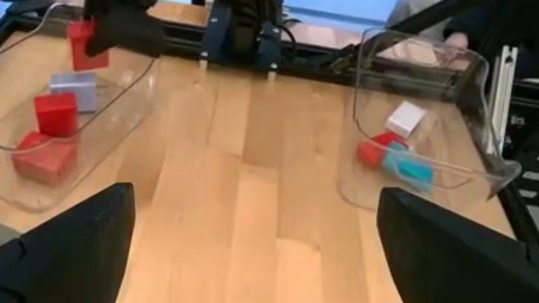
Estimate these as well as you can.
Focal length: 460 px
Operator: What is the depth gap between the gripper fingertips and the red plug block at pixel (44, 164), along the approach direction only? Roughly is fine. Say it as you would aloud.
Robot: three hundred forty-six millimetres
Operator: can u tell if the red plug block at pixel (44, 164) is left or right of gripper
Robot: left
